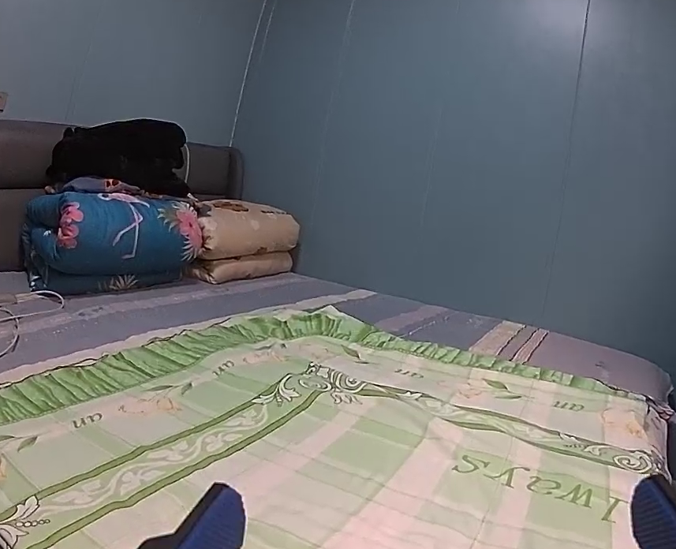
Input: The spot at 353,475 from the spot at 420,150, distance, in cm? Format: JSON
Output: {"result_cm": 172.4}
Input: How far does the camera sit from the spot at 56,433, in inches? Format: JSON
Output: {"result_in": 25.2}
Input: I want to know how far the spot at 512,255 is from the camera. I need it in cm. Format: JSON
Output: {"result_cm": 188.4}
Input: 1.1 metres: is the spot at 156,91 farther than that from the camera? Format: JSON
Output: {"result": true}
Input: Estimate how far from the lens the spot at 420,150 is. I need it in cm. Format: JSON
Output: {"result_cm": 211.4}
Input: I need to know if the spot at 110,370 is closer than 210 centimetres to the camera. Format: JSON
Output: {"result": true}
